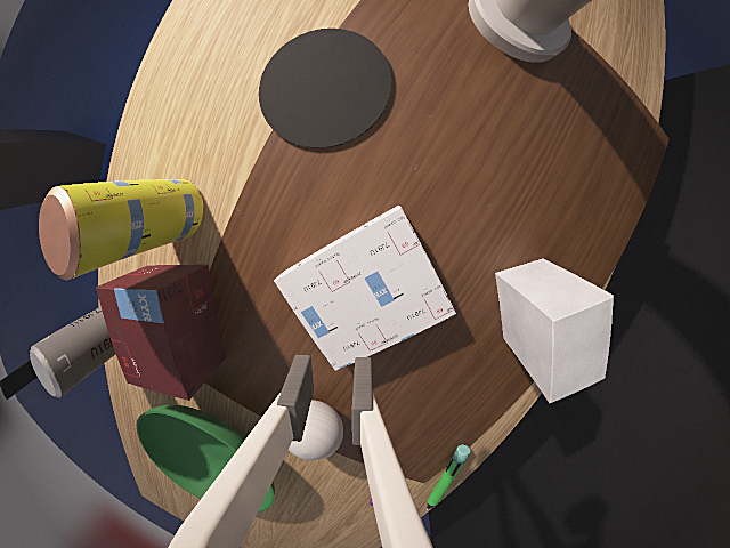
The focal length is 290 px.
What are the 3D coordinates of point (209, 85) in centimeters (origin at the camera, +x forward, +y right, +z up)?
(18.9, -13.3, 16.2)

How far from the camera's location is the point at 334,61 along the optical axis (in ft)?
0.583

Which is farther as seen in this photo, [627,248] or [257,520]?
[627,248]

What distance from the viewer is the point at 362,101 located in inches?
7.33

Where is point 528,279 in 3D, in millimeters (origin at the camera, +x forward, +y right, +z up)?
(187, 117, -4)

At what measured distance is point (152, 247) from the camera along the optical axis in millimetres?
171

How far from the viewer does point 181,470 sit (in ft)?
0.940

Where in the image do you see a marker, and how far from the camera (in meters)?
[448, 475], 0.272 meters

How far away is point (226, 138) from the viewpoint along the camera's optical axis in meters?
0.203

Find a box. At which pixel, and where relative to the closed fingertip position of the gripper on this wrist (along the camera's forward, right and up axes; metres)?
(366, 290), offset (0.078, 0.015, 0.033)

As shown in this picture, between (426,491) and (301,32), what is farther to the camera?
(426,491)

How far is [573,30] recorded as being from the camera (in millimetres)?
151

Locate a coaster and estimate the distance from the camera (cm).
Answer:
(325, 88), 18.5 cm

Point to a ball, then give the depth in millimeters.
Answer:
(319, 433), 216 millimeters

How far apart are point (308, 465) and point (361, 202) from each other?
0.305 m

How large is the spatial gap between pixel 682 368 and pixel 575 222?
1.220 feet

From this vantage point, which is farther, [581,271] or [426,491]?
[426,491]

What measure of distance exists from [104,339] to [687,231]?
2.809ft

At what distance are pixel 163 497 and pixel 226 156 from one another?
69.1cm

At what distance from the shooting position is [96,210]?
0.351 feet

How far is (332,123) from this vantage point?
0.192m

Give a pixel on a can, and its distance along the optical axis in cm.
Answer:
(114, 222), 12.1 cm
